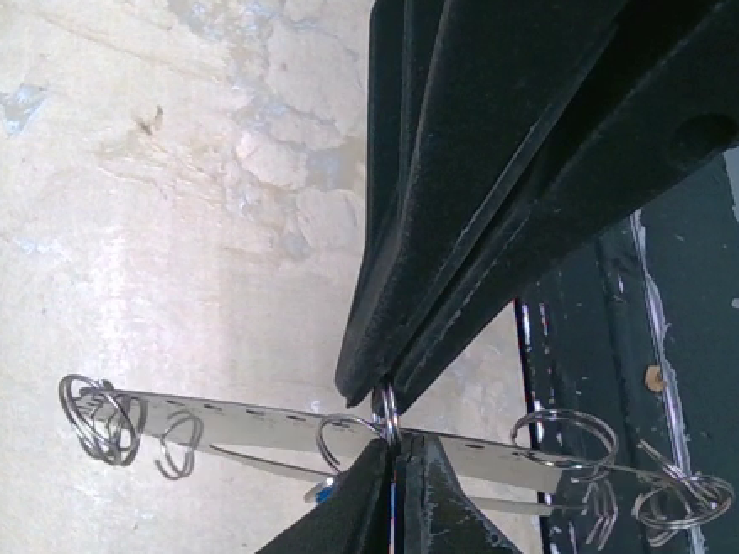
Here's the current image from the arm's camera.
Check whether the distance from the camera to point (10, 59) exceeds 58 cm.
no
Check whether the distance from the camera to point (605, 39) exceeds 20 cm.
no
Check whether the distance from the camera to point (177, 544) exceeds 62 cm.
no
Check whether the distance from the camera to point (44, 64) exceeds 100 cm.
no
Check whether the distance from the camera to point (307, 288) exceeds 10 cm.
yes
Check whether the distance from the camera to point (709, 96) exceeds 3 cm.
yes
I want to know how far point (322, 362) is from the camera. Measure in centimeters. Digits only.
33.9
